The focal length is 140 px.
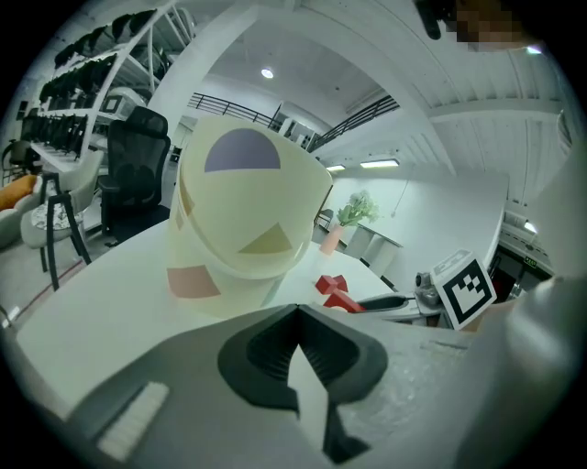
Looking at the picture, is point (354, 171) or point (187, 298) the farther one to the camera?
point (354, 171)

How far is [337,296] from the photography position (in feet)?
0.634

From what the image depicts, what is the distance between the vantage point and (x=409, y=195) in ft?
7.509

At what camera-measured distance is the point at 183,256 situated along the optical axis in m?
0.103

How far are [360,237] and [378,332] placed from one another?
116.34 inches

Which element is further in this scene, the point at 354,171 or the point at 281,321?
the point at 354,171

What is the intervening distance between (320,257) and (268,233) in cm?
39.3

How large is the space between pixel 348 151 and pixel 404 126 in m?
1.939

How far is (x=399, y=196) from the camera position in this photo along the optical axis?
250.2 cm

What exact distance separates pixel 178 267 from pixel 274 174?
0.398 feet

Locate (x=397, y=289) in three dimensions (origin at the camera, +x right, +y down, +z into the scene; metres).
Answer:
(1.811, 0.935, 2.038)

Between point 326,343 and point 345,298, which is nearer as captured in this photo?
point 326,343

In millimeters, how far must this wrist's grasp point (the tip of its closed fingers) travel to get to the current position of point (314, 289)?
178

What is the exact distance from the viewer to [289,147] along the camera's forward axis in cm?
8.6

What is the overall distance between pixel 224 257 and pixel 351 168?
5158mm

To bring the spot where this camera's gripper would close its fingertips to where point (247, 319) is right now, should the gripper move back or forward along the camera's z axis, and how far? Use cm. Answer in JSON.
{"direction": "back", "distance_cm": 3.6}

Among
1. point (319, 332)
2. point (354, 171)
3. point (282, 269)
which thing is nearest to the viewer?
point (319, 332)

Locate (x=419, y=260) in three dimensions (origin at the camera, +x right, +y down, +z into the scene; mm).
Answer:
(2087, 407, 1845)

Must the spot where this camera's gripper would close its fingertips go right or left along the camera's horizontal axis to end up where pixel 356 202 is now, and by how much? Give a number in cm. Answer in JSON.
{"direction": "right", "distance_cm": 23.5}

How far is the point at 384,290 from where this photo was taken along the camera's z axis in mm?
458

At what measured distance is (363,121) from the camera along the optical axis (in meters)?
2.542

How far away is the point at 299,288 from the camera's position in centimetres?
25.9

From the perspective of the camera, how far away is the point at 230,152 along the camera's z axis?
0.081 meters

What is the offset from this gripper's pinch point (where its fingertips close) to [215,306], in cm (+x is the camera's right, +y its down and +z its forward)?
(-8.9, 1.9, 1.2)

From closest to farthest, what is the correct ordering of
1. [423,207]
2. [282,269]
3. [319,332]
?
[319,332], [282,269], [423,207]

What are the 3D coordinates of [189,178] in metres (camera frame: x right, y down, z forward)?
(-0.081, -0.045, 0.086)

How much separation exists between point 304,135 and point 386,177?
4564 millimetres
